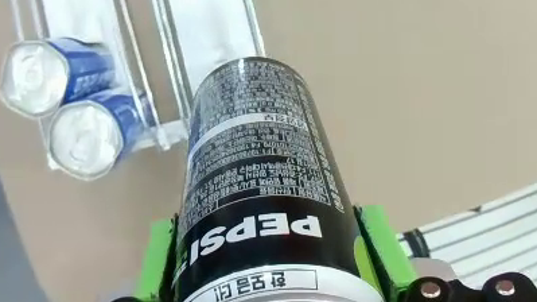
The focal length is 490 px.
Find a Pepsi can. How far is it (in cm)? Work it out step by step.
Pixel: (94, 130)
Opposite edges: (86, 98), (112, 165)
Apparent size = sqrt((112 - 86)**2 + (165 - 98)**2) = 72 px
Real size ~ 4.6 cm
Distance from the camera = focal length * real size / apparent size = 490 * 4.6 / 72 = 31.3 cm
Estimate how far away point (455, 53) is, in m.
0.454
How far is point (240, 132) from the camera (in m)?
0.150
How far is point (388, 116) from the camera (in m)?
0.455
